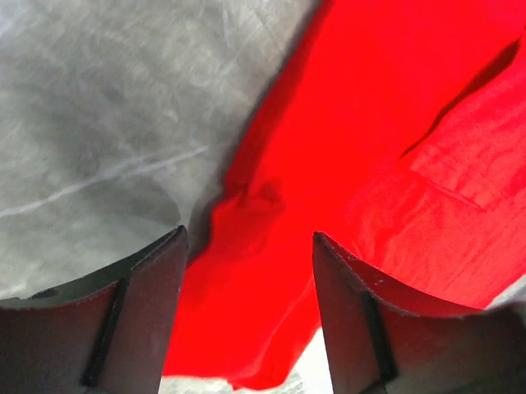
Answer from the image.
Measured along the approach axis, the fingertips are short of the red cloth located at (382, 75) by 59 millimetres.
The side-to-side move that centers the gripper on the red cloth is 62 millimetres to the right.
